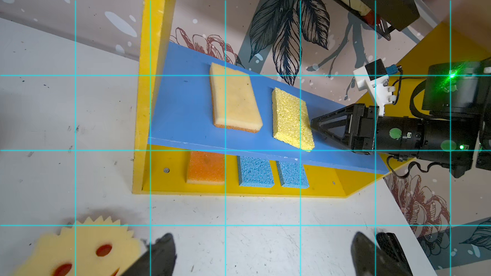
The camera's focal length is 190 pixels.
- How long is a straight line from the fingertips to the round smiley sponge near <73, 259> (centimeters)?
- 24.5 cm.
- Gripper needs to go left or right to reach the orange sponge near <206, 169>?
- Left.
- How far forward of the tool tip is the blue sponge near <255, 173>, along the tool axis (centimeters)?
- 26.3 cm.
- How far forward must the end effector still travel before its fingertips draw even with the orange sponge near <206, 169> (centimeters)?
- 22.2 cm.
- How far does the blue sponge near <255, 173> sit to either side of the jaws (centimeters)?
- 0.9 cm left.
